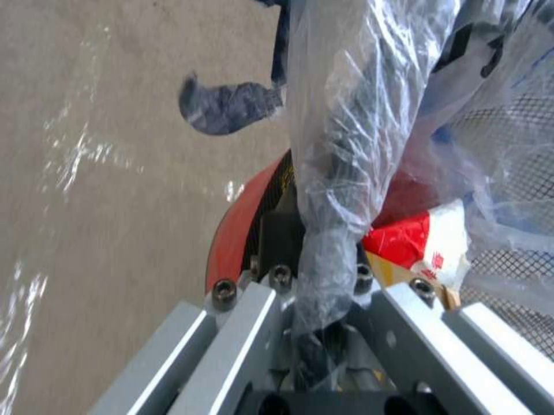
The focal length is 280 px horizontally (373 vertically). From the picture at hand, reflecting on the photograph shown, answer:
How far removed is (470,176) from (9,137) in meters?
0.58

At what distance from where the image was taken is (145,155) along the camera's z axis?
0.52 m

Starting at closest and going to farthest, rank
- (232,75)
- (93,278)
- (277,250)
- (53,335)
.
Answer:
1. (277,250)
2. (53,335)
3. (93,278)
4. (232,75)

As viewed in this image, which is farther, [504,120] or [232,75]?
[232,75]

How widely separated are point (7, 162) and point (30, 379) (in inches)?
9.20

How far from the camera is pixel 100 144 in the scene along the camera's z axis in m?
0.48

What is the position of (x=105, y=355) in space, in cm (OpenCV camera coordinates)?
(-24.4, 16.0, 39.6)

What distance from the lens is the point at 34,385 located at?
34.8cm

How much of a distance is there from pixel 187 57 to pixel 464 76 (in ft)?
2.09

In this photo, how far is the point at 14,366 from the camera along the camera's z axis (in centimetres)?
34.4

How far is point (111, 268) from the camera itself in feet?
1.43

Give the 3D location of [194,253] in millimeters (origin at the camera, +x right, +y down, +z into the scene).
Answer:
(-152, 65, 518)

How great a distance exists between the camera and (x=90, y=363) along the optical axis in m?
0.38

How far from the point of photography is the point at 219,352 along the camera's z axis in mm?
69

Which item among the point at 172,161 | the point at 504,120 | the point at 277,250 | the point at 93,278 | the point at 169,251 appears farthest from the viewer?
the point at 172,161

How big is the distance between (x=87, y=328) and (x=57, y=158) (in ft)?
0.68

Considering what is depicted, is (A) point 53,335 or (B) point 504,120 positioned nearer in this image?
(B) point 504,120

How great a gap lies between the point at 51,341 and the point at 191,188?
279 millimetres

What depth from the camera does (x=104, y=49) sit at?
1.795ft

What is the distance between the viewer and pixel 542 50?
0.13 m

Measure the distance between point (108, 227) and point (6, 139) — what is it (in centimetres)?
16.8

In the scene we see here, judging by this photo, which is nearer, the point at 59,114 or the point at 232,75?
the point at 59,114

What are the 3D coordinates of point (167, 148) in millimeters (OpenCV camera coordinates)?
(-217, -85, 554)
